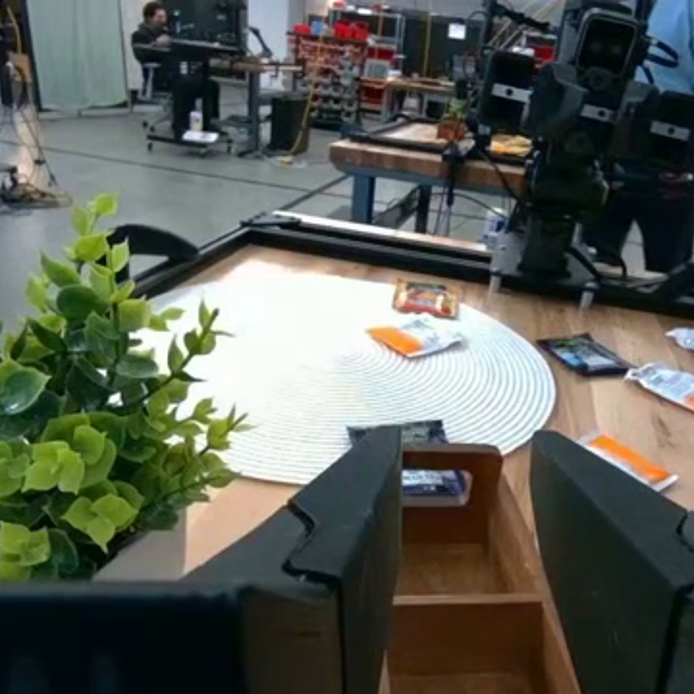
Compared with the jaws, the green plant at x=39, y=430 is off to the left.
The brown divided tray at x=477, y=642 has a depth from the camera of 0.260 meters.
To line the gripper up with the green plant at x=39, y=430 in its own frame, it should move 0.126 meters to the left and 0.031 meters down.
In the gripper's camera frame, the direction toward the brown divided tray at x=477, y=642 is down.
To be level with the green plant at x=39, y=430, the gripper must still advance 0.070 meters.
